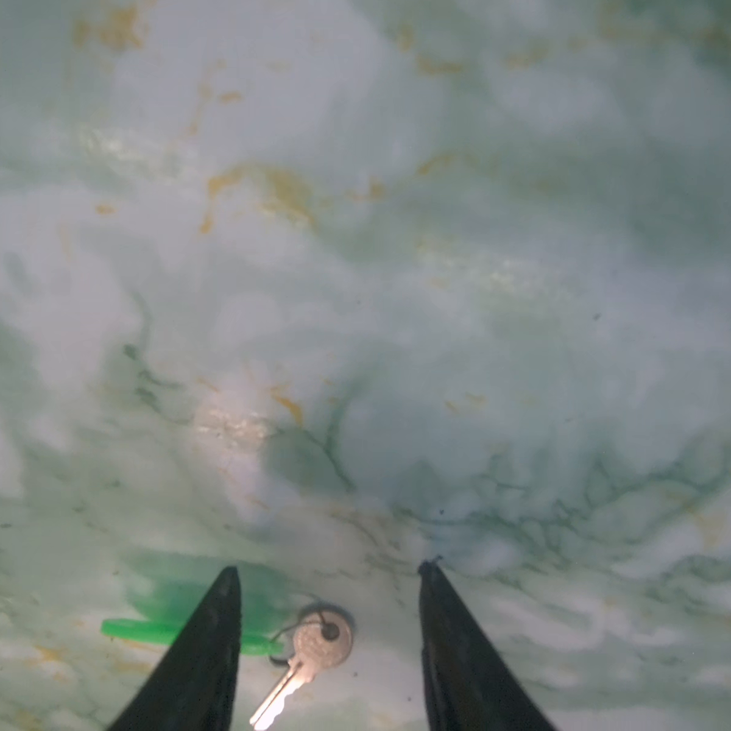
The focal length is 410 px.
gripper advance to level with the key ... 0.009 m
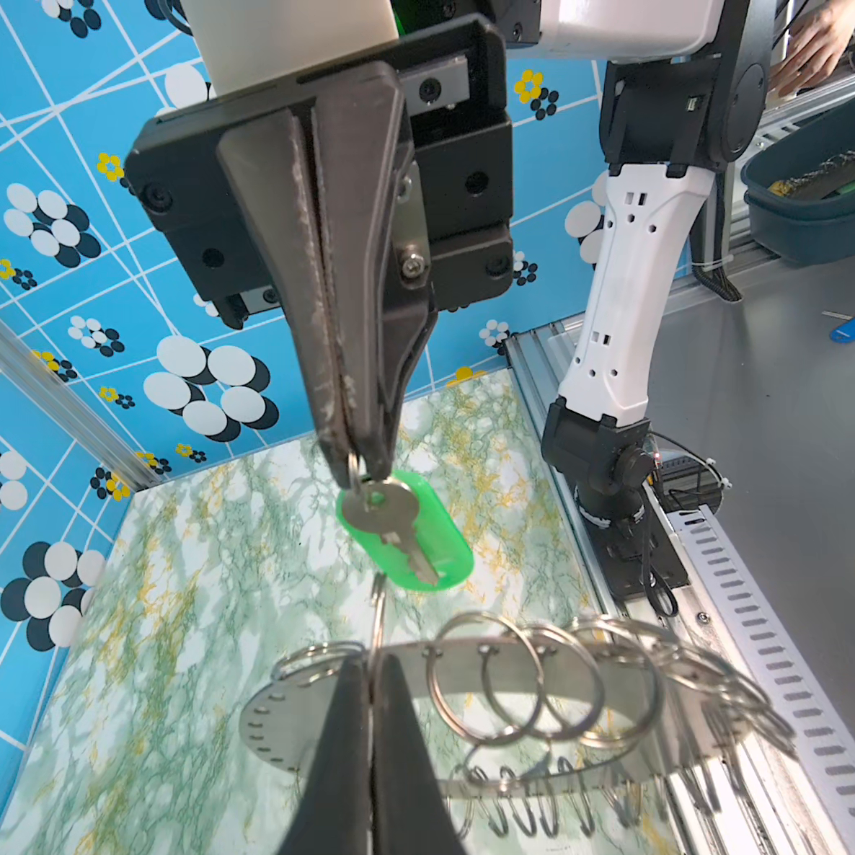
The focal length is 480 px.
gripper advance to level with the green key tag at (435, 527) ... 0.019 m
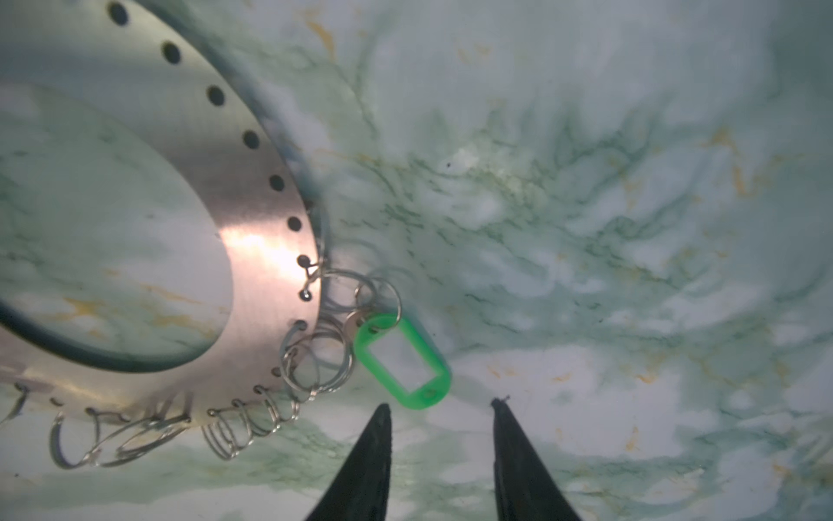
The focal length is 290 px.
gripper advance to level with the green key tag ... 0.025 m
